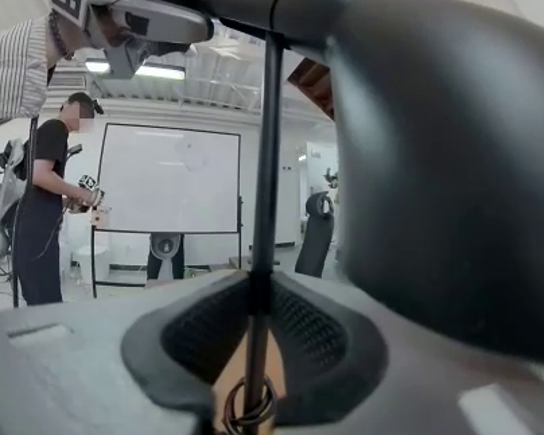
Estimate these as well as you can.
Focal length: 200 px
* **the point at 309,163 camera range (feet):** 12.5
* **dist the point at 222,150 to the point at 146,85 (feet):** 7.4
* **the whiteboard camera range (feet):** 5.1
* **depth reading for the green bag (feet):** green bag not found
